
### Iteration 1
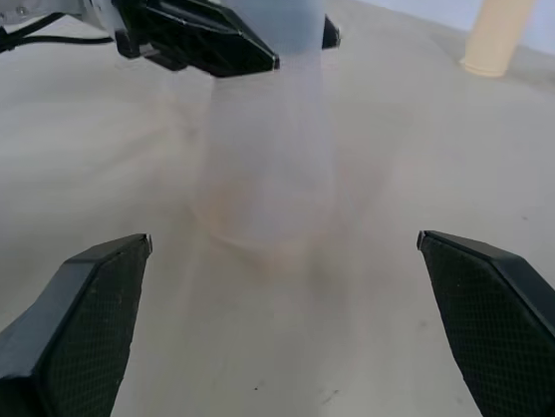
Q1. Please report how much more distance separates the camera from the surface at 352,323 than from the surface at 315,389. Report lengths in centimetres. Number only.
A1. 2.6

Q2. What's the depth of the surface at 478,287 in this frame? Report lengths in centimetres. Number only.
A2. 7.7


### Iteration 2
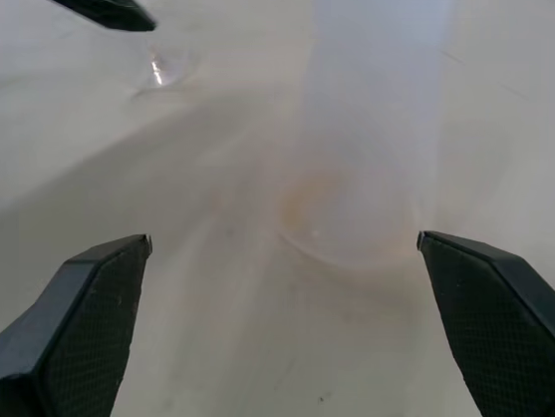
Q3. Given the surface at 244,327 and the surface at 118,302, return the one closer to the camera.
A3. surface at 118,302

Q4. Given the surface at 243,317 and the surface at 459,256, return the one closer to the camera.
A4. surface at 459,256

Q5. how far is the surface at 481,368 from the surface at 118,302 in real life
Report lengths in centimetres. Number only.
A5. 7.2


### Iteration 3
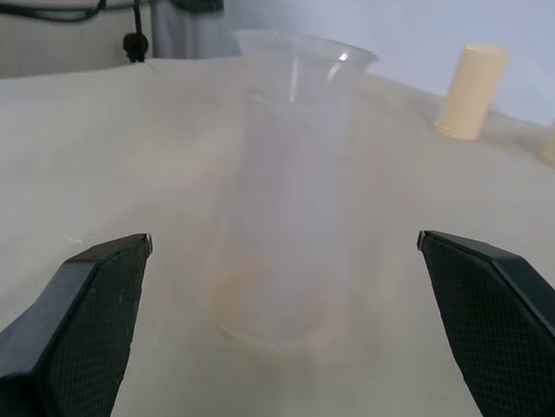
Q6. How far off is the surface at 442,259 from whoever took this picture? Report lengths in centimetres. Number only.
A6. 9.3

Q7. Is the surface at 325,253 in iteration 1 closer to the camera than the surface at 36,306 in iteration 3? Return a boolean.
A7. False

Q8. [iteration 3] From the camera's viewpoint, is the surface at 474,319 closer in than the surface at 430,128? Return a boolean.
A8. True


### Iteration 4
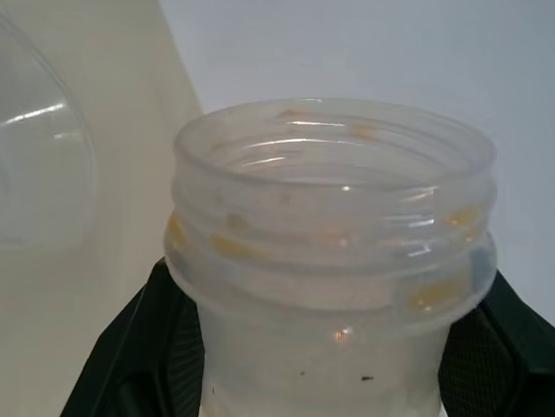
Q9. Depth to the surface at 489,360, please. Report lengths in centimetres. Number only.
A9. 6.4

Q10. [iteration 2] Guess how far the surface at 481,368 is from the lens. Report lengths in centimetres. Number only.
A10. 7.4

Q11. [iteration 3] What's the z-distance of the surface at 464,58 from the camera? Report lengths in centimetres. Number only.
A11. 55.1

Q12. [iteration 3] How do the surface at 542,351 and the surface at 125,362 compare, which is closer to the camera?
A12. surface at 542,351

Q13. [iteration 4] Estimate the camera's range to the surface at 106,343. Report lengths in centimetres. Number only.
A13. 6.3

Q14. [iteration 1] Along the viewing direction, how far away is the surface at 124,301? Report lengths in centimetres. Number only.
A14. 8.2

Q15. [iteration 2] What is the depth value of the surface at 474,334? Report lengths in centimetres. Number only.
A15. 7.7

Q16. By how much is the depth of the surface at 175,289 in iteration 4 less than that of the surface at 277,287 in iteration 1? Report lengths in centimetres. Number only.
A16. 13.7

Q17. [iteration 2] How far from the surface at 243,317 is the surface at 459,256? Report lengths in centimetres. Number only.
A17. 11.3

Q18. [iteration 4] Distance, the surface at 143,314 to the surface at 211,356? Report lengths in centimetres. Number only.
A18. 1.7

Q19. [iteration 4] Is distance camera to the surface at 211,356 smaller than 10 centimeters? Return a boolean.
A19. True

